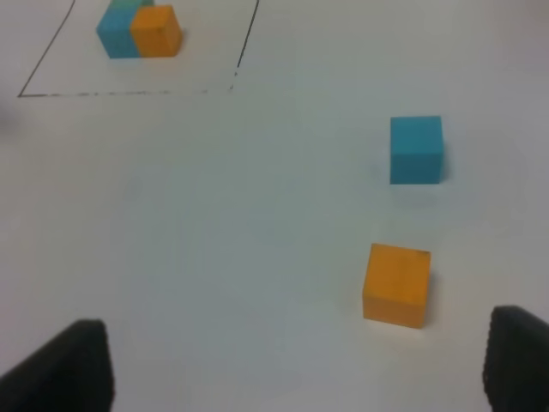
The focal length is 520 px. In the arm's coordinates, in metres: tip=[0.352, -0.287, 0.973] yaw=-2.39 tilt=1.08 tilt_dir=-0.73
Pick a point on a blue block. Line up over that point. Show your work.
Blue block: at (416, 136)
Spot straight below the gripper: below the image
Error right in the image ~ 0.081 m
Error up in the image ~ 0.254 m
Image right, in the arm's axes = (cos(yaw), sin(yaw)) = (cos(-2.39), sin(-2.39)) = (-0.731, -0.683)
Image up, in the arm's axes = (-sin(yaw), cos(yaw)) = (0.683, -0.731)
Move = error right * image right + error up * image up = 0.081 * (-0.731, -0.683) + 0.254 * (0.683, -0.731) = (0.114, -0.241) m
Goal = tip + move = (0.352, -0.287) + (0.114, -0.241) = (0.466, -0.528) m
Distance to move = sqrt(0.114**2 + (-0.241)**2) = 0.267 m
Lined up already (within 0.02 m)? 0.267 >= 0.02, so no
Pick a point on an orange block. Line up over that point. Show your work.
Orange block: at (395, 289)
Spot straight below the gripper: below the image
Error right in the image ~ 0.045 m
Error up in the image ~ 0.122 m
Image right, in the arm's axes = (cos(yaw), sin(yaw)) = (cos(-2.39), sin(-2.39)) = (-0.731, -0.683)
Image up, in the arm's axes = (-sin(yaw), cos(yaw)) = (0.683, -0.731)
Move = error right * image right + error up * image up = 0.045 * (-0.731, -0.683) + 0.122 * (0.683, -0.731) = (0.050, -0.120) m
Goal = tip + move = (0.352, -0.287) + (0.050, -0.120) = (0.402, -0.407) m
Distance to move = sqrt(0.050**2 + (-0.120)**2) = 0.130 m
Lined up already (within 0.02 m)? 0.130 >= 0.02, so no
